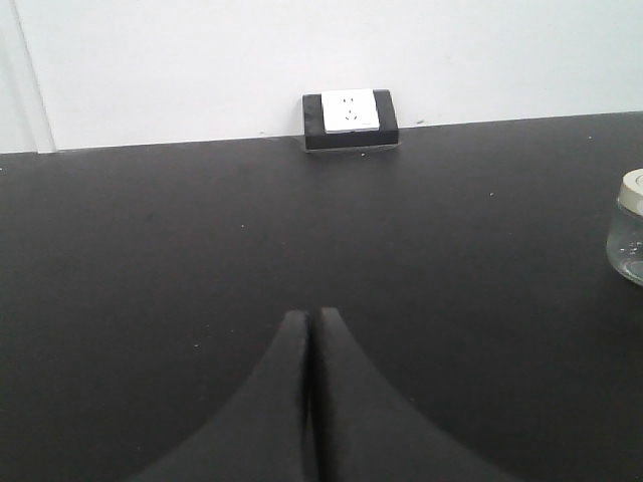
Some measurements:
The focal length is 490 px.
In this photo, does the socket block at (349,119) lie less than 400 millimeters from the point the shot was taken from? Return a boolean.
False

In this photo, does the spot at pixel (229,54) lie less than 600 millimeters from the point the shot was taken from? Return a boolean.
False

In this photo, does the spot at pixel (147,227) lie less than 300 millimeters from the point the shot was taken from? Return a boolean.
False

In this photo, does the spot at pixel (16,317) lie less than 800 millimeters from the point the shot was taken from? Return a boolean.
True

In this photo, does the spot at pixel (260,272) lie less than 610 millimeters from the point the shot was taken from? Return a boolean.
True

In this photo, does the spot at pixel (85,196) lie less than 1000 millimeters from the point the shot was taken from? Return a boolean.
True

